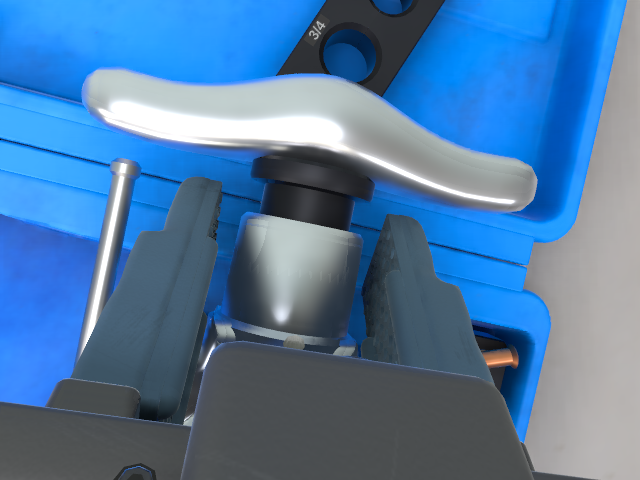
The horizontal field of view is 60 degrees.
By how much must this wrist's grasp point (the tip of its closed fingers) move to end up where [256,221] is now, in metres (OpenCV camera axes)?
(-0.009, -0.004, -0.018)

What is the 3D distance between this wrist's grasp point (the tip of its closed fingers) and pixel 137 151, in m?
0.066

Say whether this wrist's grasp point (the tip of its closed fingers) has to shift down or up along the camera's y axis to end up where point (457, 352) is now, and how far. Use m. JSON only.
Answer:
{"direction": "down", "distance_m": 0.023}

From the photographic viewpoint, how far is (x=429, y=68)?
0.716 ft

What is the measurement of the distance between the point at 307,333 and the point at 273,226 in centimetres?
2.8

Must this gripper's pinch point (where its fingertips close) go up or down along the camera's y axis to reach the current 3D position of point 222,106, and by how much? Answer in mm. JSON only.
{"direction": "up", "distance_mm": 33}

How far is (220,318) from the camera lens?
0.140m

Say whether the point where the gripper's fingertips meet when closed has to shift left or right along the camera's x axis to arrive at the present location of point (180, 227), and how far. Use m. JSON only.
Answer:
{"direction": "left", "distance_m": 0.025}

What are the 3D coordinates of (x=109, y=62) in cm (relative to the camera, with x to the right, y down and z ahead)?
(-7.7, -6.5, 20.2)

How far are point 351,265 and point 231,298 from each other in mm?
32

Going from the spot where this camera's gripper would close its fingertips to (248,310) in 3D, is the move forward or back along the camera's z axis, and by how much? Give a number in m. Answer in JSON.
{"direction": "back", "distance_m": 0.020}

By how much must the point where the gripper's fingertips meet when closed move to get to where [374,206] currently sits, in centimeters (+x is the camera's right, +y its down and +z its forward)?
(2.6, -1.1, 3.7)

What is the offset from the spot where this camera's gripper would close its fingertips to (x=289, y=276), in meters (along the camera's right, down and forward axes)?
(-0.001, 0.009, -0.022)

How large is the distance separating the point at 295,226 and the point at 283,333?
26 mm

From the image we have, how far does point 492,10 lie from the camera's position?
219mm

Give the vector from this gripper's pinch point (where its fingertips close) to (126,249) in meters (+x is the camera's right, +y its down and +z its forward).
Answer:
(-0.067, 0.004, 0.053)

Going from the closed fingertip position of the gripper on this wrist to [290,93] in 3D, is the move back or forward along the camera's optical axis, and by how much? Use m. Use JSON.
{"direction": "back", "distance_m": 0.022}

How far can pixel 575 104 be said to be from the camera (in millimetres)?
210

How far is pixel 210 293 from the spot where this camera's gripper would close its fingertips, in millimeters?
53

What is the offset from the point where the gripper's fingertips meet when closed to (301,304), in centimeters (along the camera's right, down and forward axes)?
(0.2, 1.6, -2.1)
